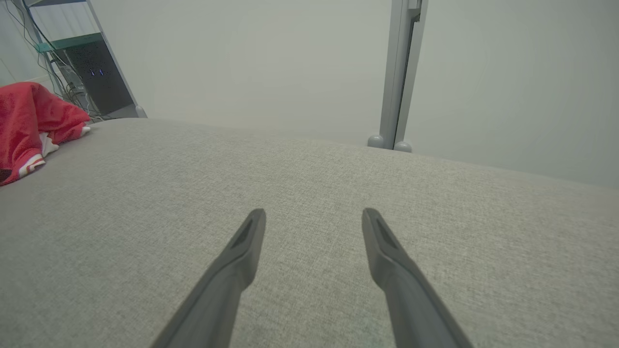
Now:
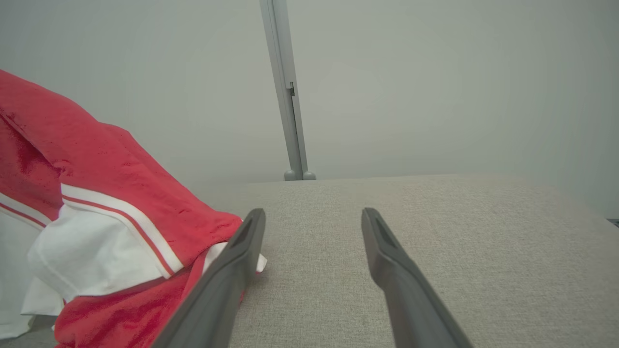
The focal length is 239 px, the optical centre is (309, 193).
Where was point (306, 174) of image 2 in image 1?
[400, 144]
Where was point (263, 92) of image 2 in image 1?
[371, 12]
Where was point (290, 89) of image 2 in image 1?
[414, 11]
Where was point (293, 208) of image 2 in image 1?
[400, 204]
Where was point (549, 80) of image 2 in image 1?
out of view
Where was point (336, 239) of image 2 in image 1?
[515, 323]
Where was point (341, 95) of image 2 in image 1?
[499, 28]
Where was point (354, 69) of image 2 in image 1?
out of view
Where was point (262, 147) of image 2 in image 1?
[349, 96]
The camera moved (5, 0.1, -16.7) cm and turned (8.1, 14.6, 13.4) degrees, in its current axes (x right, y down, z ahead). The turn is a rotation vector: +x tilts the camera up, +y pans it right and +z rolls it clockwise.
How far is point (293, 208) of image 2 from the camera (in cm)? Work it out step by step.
In image 1: (400, 204)
Lens distortion: small
With the camera's turn undone = (400, 204) rotated by (-8.1, -14.6, -13.4) degrees = (340, 223)
Shift in x = 340 − 293 = 47 px
Pixels from centre = 340 − 309 = 31 px
Depth = (focal length × move right − pixels from centre × move ahead) / shift = (239 × 5 − 31 × (-16.7)) / 47 = (1195 − (-517.7)) / 47 = 1712.7 / 47 = 36.4 cm
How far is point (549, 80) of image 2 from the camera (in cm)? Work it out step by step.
In image 1: out of view, so can't triangulate
Estimated depth ≈ 52.5 cm
